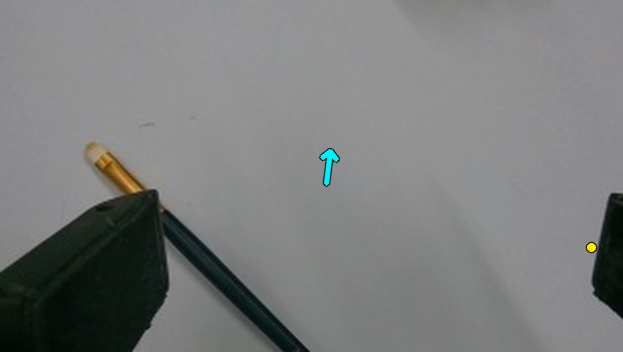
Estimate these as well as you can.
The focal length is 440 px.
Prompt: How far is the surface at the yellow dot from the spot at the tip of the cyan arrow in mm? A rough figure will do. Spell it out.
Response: One hundred thirty-eight millimetres.

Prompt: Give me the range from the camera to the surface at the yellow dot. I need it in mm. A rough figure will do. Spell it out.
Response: Two hundred ten millimetres.

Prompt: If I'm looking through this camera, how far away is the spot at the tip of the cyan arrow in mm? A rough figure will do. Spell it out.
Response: Two hundred eight millimetres.

